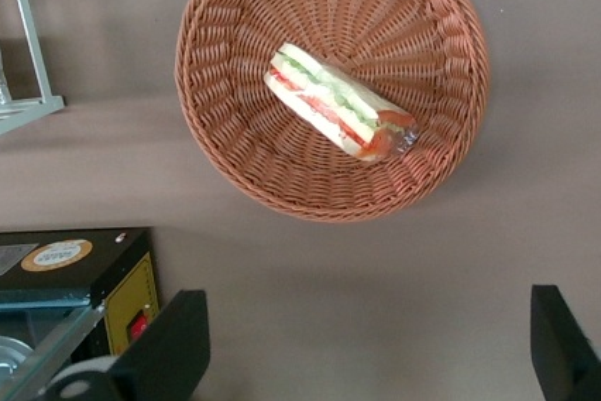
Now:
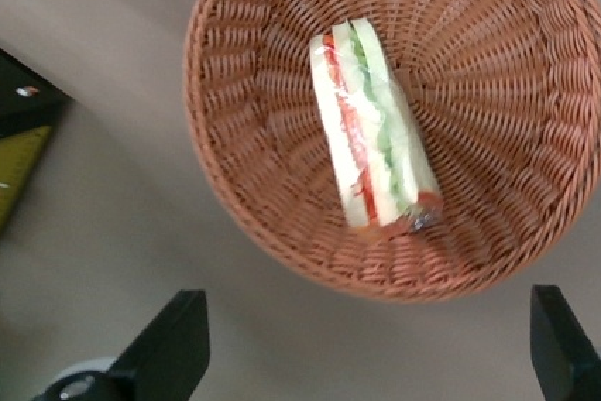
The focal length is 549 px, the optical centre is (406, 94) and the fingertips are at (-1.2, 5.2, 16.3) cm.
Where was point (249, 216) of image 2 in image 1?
[305, 209]
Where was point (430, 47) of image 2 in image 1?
[336, 31]
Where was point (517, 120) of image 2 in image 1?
[418, 37]
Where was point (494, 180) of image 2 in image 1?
[433, 82]
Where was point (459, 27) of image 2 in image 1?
[343, 7]
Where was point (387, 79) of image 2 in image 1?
[321, 67]
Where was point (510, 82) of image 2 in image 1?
[396, 17]
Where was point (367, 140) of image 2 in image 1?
[330, 106]
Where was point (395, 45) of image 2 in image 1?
[315, 45]
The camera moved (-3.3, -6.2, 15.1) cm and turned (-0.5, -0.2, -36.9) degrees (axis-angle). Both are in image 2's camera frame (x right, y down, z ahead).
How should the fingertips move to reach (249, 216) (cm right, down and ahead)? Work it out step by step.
In image 1: (305, 209)
Lens distortion: small
Without the rotation = (305, 209) rotated by (0.5, 0.2, 36.9) degrees = (260, 121)
Parallax in y = 121 - 216 = -95 px
Pixels from centre = 121 - 94 = 27 px
Depth = (focal length · move down - pixels from centre · move ahead) / parallax = (549 · (-6.2) - 27 · 15.1) / (-95) = (-3403.8 - 407.7) / (-95) = -3811.5 / (-95) = 40.1 cm
Right of the camera ≈ -11.6 cm
Down from the camera ≈ 9.0 cm
Offset = (right, down, depth) - fingertips = (-11.6, 9.0, 40.1) - (-1.2, 5.2, 16.3) = (-10.4, 3.8, 23.8) cm
Between the fingers? no
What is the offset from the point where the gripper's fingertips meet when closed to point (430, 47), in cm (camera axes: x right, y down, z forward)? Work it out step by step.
In image 1: (336, 31)
Lens distortion: small
Without the rotation = (336, 31) rotated by (0.5, 0.2, 36.9) degrees = (391, -2)
Parallax in y = -2 - 47 = -49 px
Pixels from centre = -2 - 94 = -96 px
Depth = (focal length · move down - pixels from centre · move ahead) / parallax = (549 · (-6.2) - (-96) · 15.1) / (-49) = (-3403.8 - (-1449.6)) / (-49) = -1954.2 / (-49) = 39.9 cm
Right of the camera = (x - centre x) · depth / focal length = (430 - 406) · 39.9 / 549 = 1.7 cm
Down from the camera = (y - centre y) · depth / focal length = (47 - 94) · 39.9 / 549 = -3.4 cm
Offset = (right, down, depth) - fingertips = (1.7, -3.4, 39.9) - (-1.2, 5.2, 16.3) = (2.9, -8.6, 23.6) cm
Between the fingers? no
